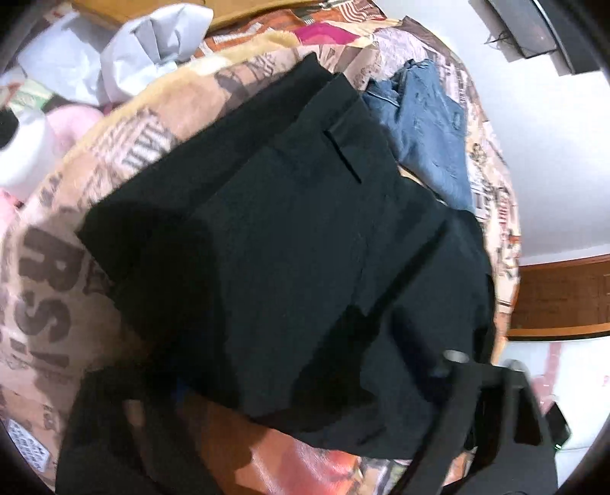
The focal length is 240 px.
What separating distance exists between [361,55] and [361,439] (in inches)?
12.38

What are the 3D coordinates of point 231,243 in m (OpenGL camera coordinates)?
(-0.029, 0.001, -0.089)

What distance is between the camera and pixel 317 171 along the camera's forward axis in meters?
0.123

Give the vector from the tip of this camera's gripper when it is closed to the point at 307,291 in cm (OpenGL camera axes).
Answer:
(0.1, 1.3, 1.9)

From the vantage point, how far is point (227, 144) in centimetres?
9.1

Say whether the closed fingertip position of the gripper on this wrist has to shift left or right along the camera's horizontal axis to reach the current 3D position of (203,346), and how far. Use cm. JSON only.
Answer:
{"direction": "left", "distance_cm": 3.9}

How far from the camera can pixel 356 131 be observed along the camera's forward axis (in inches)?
5.55

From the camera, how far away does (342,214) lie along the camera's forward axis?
0.135 metres

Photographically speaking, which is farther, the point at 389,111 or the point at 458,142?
the point at 458,142

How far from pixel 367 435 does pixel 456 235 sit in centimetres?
17.9

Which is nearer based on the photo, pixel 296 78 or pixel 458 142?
pixel 296 78

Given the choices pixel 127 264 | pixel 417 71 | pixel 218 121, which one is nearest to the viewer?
pixel 127 264

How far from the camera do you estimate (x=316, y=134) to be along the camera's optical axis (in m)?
0.121

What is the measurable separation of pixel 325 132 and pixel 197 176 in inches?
3.10

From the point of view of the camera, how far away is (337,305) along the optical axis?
0.122 m

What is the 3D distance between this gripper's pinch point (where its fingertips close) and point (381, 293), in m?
0.048

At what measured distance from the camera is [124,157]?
0.220 feet

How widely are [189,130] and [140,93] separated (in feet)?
0.126

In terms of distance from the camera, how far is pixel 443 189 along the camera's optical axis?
277mm

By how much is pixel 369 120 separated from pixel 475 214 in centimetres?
29.1

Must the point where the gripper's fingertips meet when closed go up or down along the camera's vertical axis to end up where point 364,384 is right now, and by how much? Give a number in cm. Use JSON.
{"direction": "down", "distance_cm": 4.2}

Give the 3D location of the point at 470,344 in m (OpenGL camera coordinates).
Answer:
(0.145, -0.088, -0.156)

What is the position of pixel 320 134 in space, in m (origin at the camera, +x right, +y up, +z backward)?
(0.008, 0.063, -0.123)

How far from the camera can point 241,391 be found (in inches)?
3.24

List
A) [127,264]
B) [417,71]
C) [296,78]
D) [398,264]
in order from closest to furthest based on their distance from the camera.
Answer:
1. [127,264]
2. [296,78]
3. [398,264]
4. [417,71]

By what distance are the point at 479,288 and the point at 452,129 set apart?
349 millimetres
